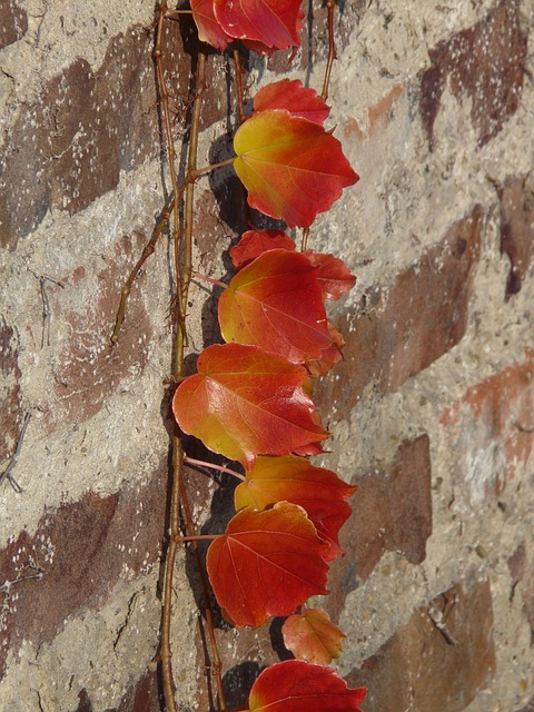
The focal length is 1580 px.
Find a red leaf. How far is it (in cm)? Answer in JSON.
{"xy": [247, 404], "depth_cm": 71.3}
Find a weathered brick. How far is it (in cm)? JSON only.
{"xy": [408, 319], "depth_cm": 89.2}
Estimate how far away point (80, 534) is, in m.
0.694
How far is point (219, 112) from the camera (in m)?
0.739
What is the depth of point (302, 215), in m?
0.716
